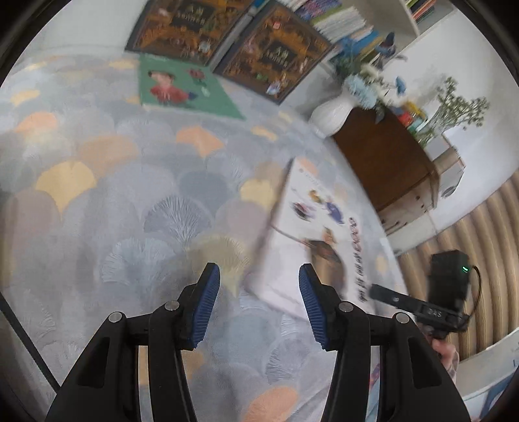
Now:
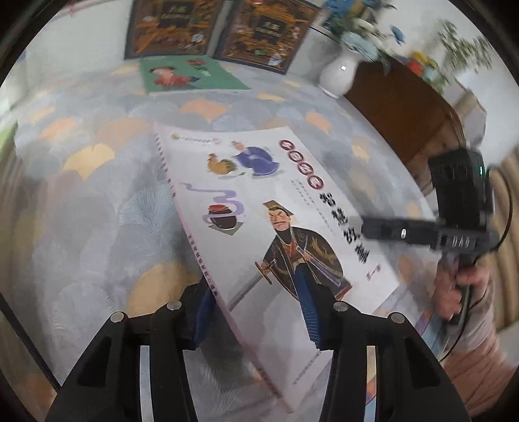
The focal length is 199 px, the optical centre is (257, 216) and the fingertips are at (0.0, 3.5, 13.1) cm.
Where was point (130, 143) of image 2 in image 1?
[115, 171]
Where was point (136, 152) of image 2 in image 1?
[122, 185]
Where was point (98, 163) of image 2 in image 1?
[76, 189]
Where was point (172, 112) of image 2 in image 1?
[165, 138]
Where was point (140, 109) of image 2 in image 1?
[131, 125]
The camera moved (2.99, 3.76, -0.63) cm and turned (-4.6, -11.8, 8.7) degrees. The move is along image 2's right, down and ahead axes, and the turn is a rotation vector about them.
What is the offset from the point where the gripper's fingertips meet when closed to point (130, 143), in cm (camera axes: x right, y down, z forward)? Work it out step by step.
Match in image 1: (115, 171)
Lens distortion: too large to triangulate
Depth by eye ≈ 15.2 cm
Right of the camera ≈ -12.1 cm
Down from the camera ≈ -6.9 cm
Offset = (right, down, depth) - fingertips = (-12.1, -6.9, 15.2) - (0.0, 3.5, 13.1) = (-12.1, -10.4, 2.1) cm
Would the fingertips close on that exact spot? no
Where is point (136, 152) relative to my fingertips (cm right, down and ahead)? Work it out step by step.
Match in image 1: (122, 185)
Lens distortion: too large to triangulate
Depth by eye ≈ 15.0 cm
Right of the camera ≈ -11.0 cm
Down from the camera ≈ -5.8 cm
Offset = (right, down, depth) - fingertips = (-11.0, -5.8, 15.0) - (0.0, 3.5, 13.1) = (-11.0, -9.3, 1.9) cm
Would the fingertips close on that exact spot? no
